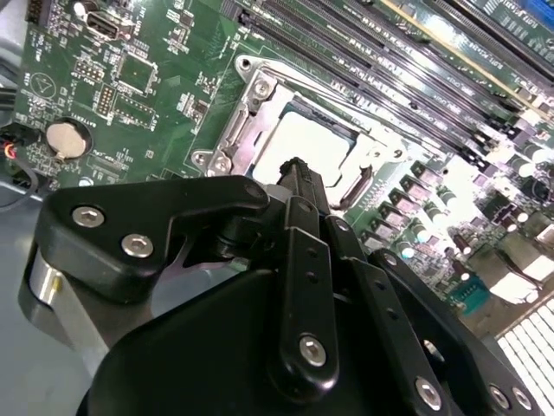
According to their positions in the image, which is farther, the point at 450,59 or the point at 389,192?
the point at 389,192

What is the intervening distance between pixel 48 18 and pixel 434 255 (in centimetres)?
25.4

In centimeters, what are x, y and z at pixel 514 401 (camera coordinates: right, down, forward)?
(5.7, 4.7, 8.0)

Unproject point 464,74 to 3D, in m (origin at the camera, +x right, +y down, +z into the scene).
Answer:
(0.093, -0.065, 0.168)

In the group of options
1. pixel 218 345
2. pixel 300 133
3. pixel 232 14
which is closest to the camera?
pixel 218 345

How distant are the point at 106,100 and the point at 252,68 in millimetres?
78

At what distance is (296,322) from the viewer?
0.069 meters

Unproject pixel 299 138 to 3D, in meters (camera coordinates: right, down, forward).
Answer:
(0.013, -0.035, 0.179)

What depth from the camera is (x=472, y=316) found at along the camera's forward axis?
23.6cm

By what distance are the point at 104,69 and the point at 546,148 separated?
242 mm

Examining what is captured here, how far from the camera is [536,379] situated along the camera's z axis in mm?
188

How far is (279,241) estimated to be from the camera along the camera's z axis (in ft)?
0.339

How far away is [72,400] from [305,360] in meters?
0.118

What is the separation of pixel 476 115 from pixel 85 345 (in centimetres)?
19.5

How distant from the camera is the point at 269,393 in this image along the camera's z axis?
0.061 m

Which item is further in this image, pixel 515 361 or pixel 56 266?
pixel 515 361

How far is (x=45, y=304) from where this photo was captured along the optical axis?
0.259 feet

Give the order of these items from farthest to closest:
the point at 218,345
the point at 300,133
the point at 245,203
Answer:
the point at 300,133 → the point at 245,203 → the point at 218,345

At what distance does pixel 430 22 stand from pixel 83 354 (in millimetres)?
182

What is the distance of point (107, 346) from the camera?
6.4 centimetres

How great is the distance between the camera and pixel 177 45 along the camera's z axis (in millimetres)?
164

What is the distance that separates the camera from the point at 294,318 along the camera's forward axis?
7.0 cm

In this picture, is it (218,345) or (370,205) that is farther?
(370,205)
